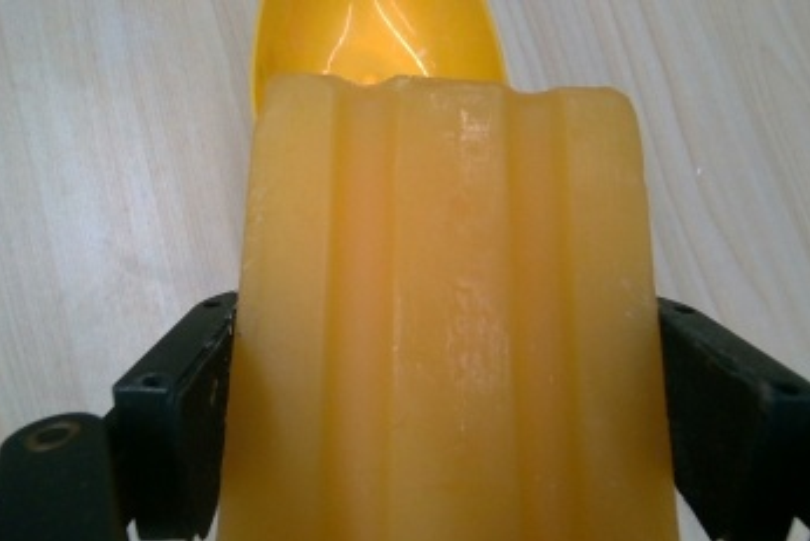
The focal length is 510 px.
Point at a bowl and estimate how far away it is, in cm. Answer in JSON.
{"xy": [375, 40], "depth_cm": 20.5}
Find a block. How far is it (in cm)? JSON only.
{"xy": [443, 326], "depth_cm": 7.8}
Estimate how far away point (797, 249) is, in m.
0.220
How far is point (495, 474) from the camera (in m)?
0.075
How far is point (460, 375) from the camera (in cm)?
7.7
